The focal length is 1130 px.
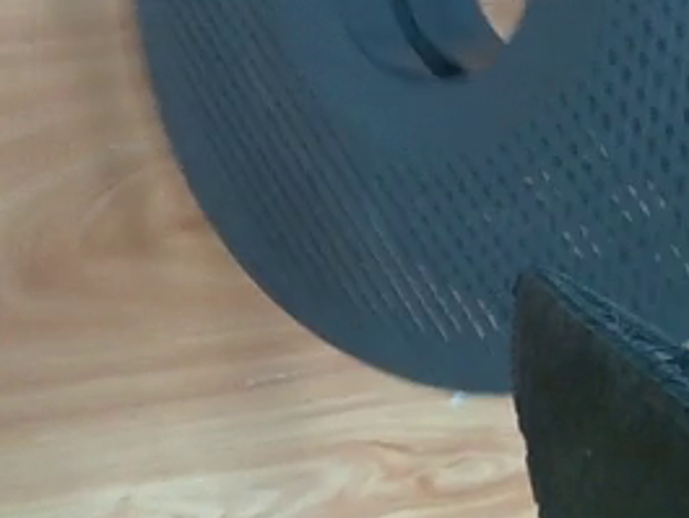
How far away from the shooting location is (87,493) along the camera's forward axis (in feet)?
1.116

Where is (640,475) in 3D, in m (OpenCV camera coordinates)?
(0.028, 0.020, 0.113)

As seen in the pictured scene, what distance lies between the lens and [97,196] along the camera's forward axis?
34.9 cm

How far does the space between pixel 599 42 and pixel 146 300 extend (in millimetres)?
179

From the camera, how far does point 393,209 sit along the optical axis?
26.4 cm

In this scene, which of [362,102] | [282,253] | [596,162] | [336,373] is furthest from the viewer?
[336,373]

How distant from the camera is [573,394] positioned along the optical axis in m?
0.132

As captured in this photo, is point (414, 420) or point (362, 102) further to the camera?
point (414, 420)

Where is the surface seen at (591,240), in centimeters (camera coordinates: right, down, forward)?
(4.9, -0.4, 23.3)

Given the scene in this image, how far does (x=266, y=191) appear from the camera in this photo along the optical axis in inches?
11.41

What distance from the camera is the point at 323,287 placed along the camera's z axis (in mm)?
281

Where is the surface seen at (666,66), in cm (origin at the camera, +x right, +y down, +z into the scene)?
(6.0, -3.7, 21.8)

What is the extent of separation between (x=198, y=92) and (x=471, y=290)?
0.096 metres

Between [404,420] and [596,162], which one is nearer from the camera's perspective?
[596,162]

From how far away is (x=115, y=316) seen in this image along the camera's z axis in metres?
0.348

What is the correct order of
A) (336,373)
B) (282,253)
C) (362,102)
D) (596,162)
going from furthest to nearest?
(336,373), (282,253), (362,102), (596,162)

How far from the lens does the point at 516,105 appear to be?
240 millimetres

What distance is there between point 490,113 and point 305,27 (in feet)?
0.182

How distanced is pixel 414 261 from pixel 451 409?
146 mm

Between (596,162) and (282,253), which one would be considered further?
(282,253)

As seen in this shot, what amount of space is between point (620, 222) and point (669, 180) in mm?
13

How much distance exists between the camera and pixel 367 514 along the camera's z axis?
1.248ft

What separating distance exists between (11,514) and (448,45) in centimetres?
18.6
